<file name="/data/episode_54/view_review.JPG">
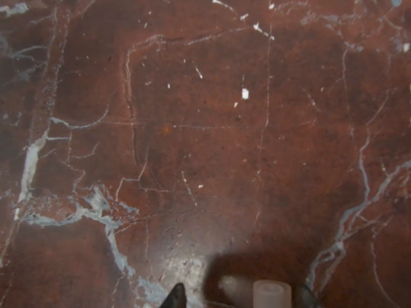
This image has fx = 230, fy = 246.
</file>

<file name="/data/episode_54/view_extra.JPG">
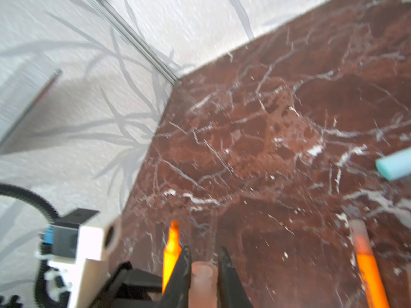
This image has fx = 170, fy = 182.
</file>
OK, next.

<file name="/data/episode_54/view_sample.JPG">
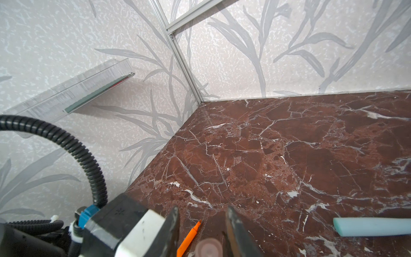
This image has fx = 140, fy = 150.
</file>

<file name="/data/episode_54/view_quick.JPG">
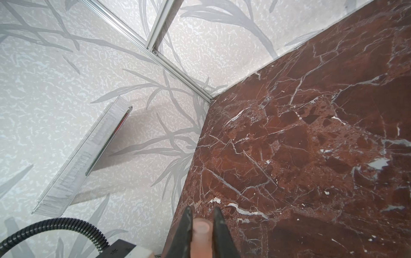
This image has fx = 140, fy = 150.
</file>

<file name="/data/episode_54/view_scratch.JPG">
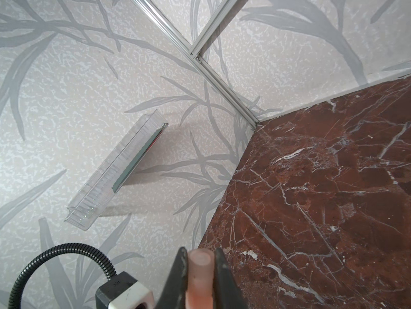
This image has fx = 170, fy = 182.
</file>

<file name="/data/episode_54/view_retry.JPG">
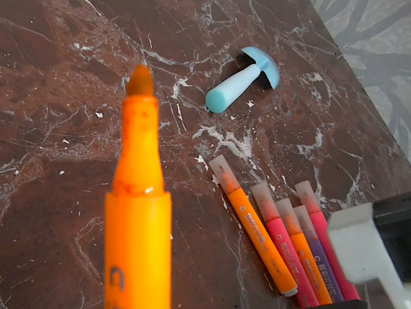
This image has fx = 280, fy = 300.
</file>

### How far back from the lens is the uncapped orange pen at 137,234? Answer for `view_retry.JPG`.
5.5 cm

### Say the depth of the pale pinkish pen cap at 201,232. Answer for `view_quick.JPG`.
8.2 cm

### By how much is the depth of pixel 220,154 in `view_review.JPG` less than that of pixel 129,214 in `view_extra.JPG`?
42.8 cm

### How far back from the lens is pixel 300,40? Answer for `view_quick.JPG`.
46.6 cm

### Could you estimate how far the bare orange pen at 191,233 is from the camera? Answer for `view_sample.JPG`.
34.5 cm

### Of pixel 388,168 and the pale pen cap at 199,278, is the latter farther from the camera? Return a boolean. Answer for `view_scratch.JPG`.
false

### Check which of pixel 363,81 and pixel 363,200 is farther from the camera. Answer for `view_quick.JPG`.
pixel 363,81

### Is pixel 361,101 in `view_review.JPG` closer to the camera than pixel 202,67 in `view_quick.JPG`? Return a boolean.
true

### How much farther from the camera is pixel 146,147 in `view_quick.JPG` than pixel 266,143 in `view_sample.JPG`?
17.3 cm

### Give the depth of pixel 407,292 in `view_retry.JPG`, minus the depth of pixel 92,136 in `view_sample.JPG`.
-40.8 cm

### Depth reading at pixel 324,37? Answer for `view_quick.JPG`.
39.3 cm

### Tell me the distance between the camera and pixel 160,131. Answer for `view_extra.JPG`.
65.7 cm

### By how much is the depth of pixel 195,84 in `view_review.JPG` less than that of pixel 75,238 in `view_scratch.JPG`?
36.2 cm

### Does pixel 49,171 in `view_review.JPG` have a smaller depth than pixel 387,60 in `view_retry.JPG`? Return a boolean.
true

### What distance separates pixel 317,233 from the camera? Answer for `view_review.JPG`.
9.2 cm

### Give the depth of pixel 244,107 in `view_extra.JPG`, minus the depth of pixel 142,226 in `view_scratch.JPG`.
-14.7 cm

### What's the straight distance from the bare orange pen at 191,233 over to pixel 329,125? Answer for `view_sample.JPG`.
45.7 cm

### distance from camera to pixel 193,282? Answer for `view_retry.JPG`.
22.0 cm

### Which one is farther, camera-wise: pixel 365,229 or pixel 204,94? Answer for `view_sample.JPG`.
pixel 204,94

